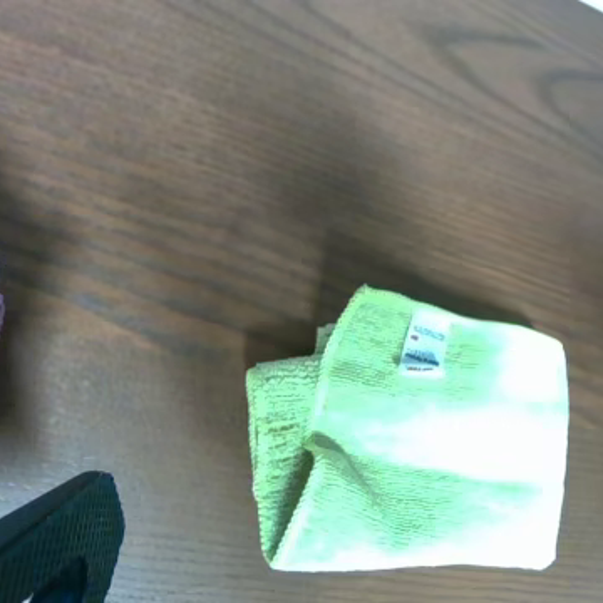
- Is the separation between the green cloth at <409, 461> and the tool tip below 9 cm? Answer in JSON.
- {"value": false}
